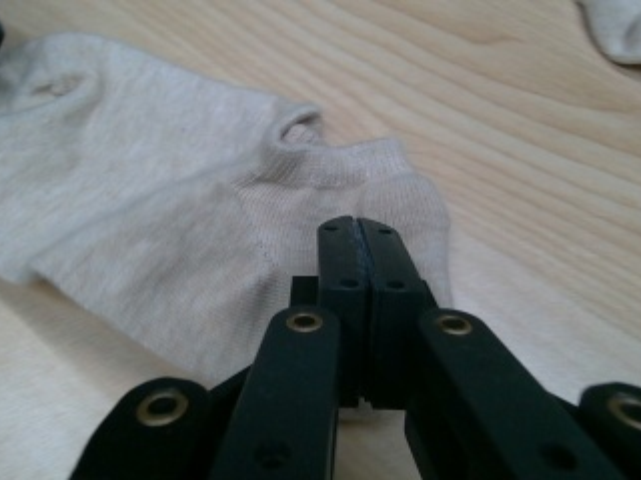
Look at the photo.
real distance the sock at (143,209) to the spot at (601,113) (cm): 14.8
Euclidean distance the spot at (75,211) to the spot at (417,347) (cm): 8.2
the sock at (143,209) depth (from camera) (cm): 9.9
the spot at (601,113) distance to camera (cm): 14.6
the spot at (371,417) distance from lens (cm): 9.6
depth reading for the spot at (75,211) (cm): 10.0
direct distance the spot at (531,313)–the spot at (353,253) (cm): 5.8
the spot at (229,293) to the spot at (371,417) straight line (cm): 4.2
